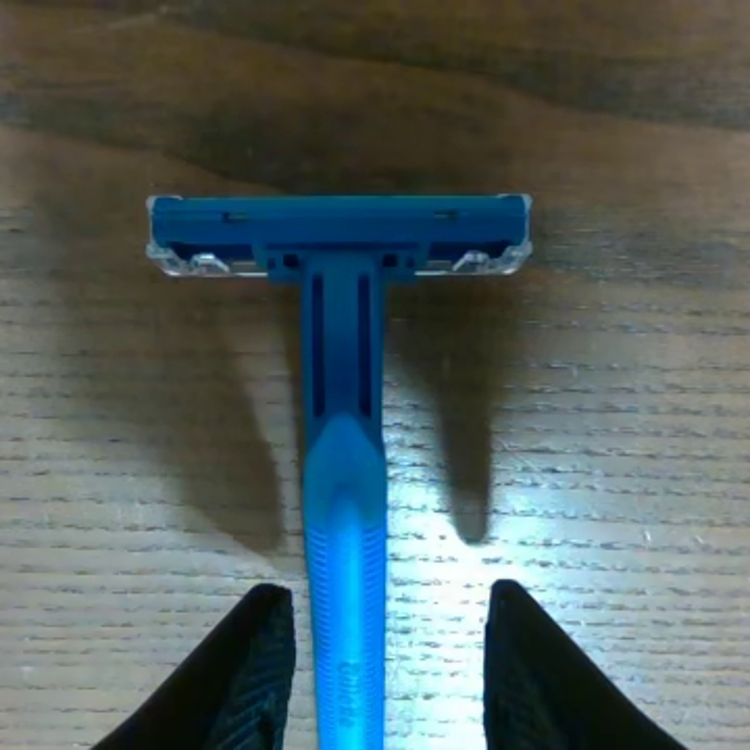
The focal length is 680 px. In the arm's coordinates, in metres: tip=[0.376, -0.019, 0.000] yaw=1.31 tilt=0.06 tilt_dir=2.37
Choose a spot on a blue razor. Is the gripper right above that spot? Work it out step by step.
Blue razor: pixel (340, 417)
Spot straight below the gripper: (365, 615)
Error right in the picture: about -0.004 m
Error up in the picture: about 0.034 m
Picture right, in the arm's axes = (cos(yaw), sin(yaw)) = (cos(1.31), sin(1.31)) = (0.258, 0.966)
Picture up, in the arm's axes = (-sin(yaw), cos(yaw)) = (-0.966, 0.258)
Move = error right * picture right + error up * picture up = -0.004 * (0.258, 0.966) + 0.034 * (-0.966, 0.258) = (-0.034, 0.005) m
Goal = tip + move = (0.376, -0.019) + (-0.034, 0.005) = (0.342, -0.014) m
Distance to move = sqrt((-0.034)^2 + 0.005^2) = 0.034 m
Lined up (within 0.02 m)? 0.034 >= 0.02, so no
